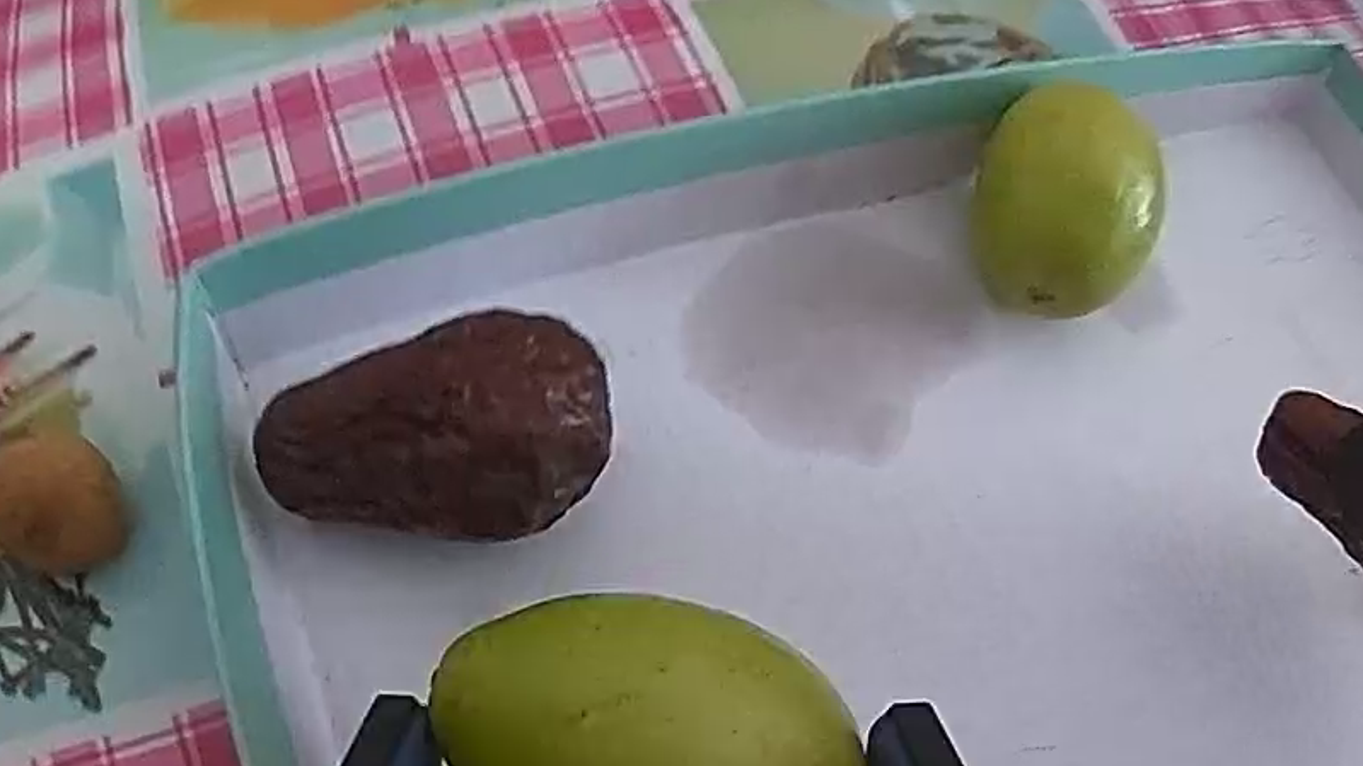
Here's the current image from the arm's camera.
(1) If the photo were a map with north at the top, would the dark brown fruit seen at (475, 423) be north of the green fruit seen at (666, 754)?
Solution: Yes.
(2) To protect a centred gripper from the tray seen at (1026, 524), on which side should a bumper pad go, right or left?
Solution: Right.
